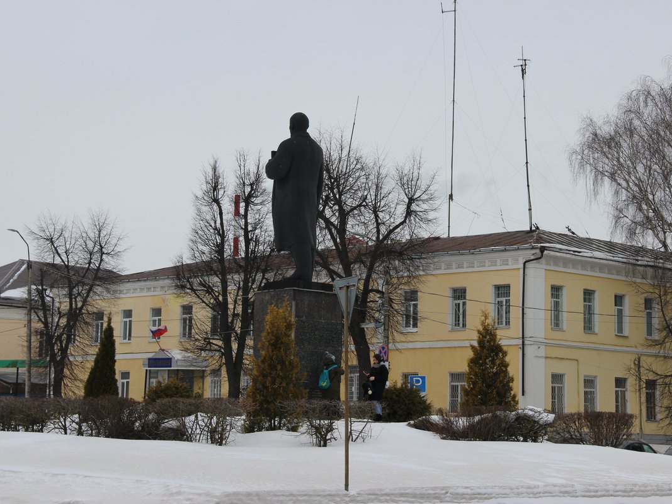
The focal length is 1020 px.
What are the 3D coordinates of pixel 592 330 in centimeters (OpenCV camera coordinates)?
(997, 304, 3930)

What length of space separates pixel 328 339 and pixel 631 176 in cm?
1952

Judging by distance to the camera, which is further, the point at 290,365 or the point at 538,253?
the point at 538,253

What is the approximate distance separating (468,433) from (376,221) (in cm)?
1902

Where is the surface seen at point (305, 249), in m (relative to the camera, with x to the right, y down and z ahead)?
(-0.56, -0.05, 18.73)

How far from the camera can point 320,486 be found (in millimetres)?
11792

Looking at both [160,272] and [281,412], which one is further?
[160,272]

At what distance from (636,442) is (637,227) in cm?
1134

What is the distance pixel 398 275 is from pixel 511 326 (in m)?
4.57

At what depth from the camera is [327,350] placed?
18300 mm

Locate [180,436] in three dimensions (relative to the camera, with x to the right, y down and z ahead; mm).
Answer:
(-2477, 2944, 16200)

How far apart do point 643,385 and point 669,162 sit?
35.5 ft

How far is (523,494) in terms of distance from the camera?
12148 millimetres

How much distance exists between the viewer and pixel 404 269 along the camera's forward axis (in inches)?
1442

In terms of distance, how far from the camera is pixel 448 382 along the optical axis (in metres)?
38.6

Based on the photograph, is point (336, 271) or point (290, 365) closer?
point (290, 365)

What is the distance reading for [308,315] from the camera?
59.5 ft

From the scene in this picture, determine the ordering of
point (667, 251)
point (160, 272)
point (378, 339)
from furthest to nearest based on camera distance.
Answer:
point (160, 272) > point (378, 339) > point (667, 251)

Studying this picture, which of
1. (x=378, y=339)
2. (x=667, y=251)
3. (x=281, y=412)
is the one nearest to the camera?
(x=281, y=412)

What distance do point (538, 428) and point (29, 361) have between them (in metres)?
28.5

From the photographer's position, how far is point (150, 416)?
1664 centimetres

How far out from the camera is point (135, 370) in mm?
50048

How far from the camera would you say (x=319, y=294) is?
60.0 feet
